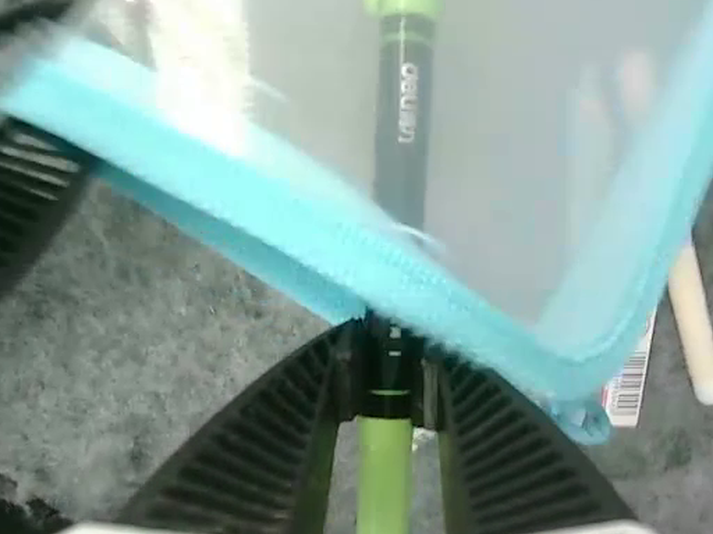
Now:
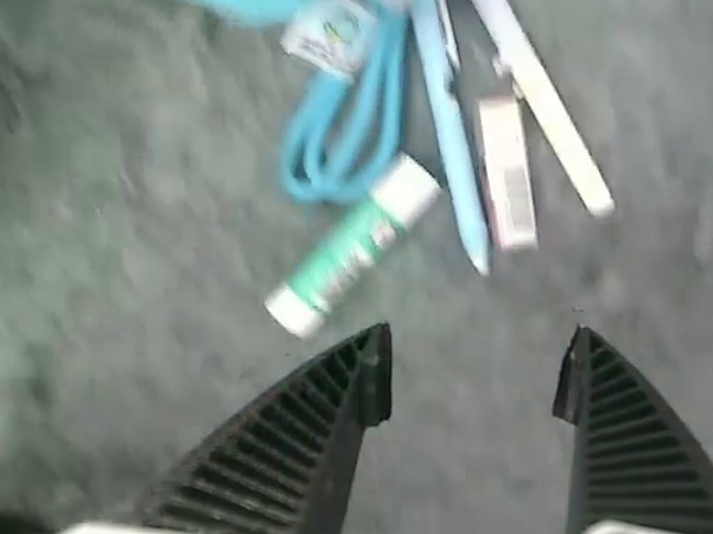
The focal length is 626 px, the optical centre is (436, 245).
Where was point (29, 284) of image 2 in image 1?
[140, 364]
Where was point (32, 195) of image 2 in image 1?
[154, 287]
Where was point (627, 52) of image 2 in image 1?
out of view
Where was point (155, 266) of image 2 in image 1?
[259, 369]
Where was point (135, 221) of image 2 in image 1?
[248, 327]
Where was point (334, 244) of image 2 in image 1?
hidden
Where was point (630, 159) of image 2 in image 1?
out of view
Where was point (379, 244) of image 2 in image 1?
hidden
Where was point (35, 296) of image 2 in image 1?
[144, 376]
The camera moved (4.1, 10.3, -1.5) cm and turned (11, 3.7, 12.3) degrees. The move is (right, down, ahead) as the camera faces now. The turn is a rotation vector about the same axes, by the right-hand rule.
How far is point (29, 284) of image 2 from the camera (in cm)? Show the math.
In image 1: (140, 364)
Lens distortion: small
Without the rotation = (140, 364) rotated by (-11, -3.7, -12.3) degrees = (116, 574)
Parallax in y = 574 - 284 = 290 px
Pixels from centre = 574 - 245 = 329 px
Depth = (focal length * move down - pixels from centre * move ahead) / parallax = (626 * 10.3 - 329 * (-1.5)) / 290 = (6447.8 - (-493.5)) / 290 = 6941.3 / 290 = 23.9 cm
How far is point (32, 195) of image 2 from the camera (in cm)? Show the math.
In image 1: (154, 287)
Lens distortion: small
Without the rotation = (154, 287) rotated by (-11, -3.7, -12.3) degrees = (121, 483)
Parallax in y = 483 - 195 = 288 px
Pixels from centre = 483 - 245 = 238 px
Depth = (focal length * move down - pixels from centre * move ahead) / parallax = (626 * 10.3 - 238 * (-1.5)) / 288 = (6447.8 - (-357)) / 288 = 6804.8 / 288 = 23.6 cm
